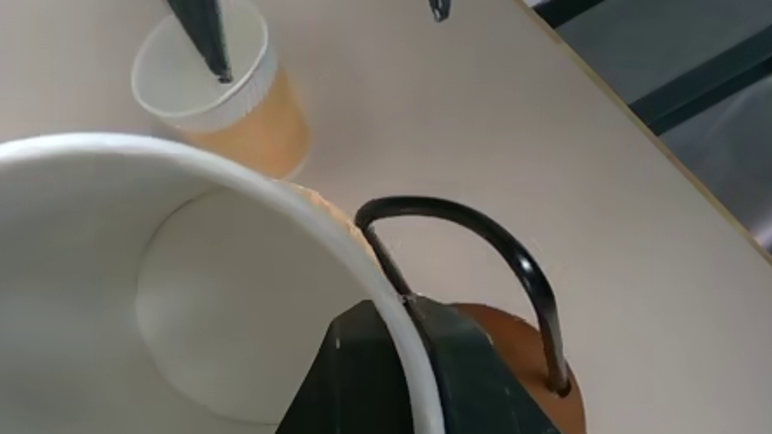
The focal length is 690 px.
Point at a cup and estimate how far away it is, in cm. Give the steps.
Position in the image: (246, 121)
Edge pixels: (163, 123), (285, 75)
Size in the image = sqrt((285 - 163)^2 + (123 - 75)^2) = 131 px
Real size ≈ 6.0 cm
Distance = focal length * real size / size in the image = 690 * 6.0 / 131 = 31.6 cm
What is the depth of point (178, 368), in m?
0.136
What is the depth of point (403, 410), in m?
0.065
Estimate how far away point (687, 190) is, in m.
0.302
